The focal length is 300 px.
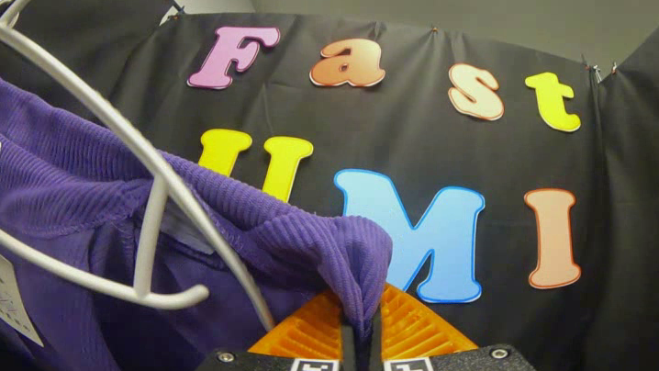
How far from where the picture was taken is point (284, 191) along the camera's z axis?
0.663 meters

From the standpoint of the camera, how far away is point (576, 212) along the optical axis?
0.541 meters

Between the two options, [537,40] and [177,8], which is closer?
[177,8]

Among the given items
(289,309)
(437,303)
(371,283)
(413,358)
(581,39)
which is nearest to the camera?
(413,358)

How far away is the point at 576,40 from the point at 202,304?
277.9cm

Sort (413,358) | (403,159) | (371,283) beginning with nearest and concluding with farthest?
(413,358)
(371,283)
(403,159)

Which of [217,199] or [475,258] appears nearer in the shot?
[217,199]

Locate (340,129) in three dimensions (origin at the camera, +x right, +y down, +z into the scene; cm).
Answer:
(2.5, -15.5, 71.6)

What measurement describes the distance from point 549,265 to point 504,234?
0.487ft

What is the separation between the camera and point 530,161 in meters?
0.616

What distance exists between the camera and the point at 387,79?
777mm

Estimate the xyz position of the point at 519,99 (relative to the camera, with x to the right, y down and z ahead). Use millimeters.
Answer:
(566, -275, 706)

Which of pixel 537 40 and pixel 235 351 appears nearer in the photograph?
pixel 235 351

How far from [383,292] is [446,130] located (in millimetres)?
649

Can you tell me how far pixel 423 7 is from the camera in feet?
5.794

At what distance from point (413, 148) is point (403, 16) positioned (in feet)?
6.301

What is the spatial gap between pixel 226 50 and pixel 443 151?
80.6 centimetres

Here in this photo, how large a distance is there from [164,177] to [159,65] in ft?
3.390

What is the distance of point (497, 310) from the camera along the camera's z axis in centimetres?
48.2

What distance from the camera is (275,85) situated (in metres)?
0.803

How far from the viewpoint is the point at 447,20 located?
1819 mm

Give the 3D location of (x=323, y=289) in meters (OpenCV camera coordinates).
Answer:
(-0.004, 0.060, 0.140)

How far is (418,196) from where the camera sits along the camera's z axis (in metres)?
0.616
